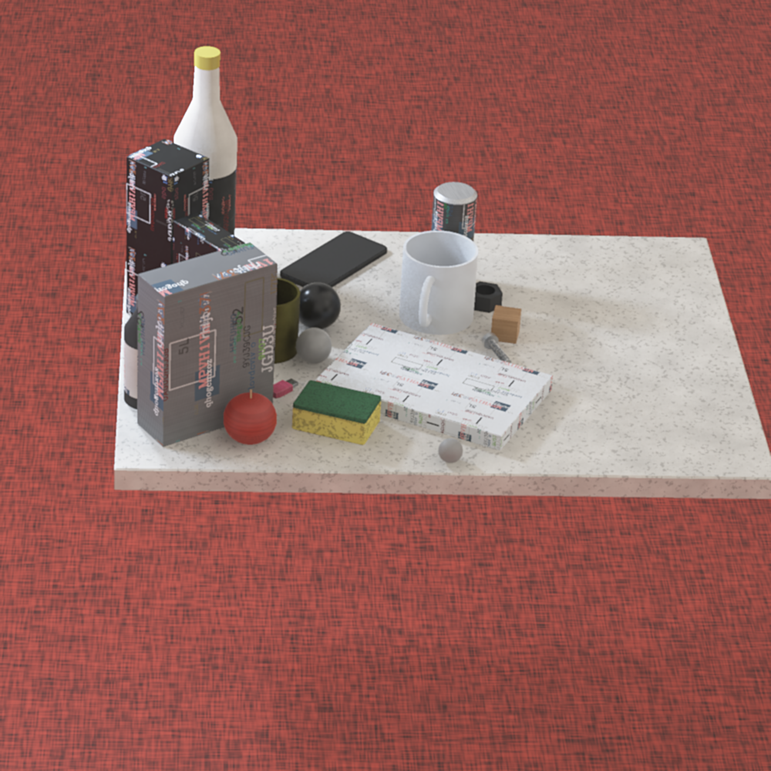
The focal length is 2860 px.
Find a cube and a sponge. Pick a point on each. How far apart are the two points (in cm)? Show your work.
Cube: at (506, 324), depth ~ 344.3 cm
Sponge: at (336, 412), depth ~ 323.9 cm
Offset across the image ~ 22.7 cm
Depth offset = 344.3 - 323.9 = 20.4 cm
Straight-line distance = sqrt(offset across the image**2 + depth offset**2) = sqrt(22.7**2 + 20.4**2) = 30.5 cm
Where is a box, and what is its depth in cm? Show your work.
Pixel: (440, 385)
Opposite edges: (337, 358), (530, 414)
Size in pixels = sqrt((530 - 337)**2 + (414 - 358)**2) = 201 px
Actual size ~ 24.1 cm
Depth = focal length * actual size / size in pixels = 2860 * 24.1 / 201 = 342.9 cm
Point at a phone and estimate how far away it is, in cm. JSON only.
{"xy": [334, 260], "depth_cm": 358.8}
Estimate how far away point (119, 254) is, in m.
4.851
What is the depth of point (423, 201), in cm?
506.7
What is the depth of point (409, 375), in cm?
334.3
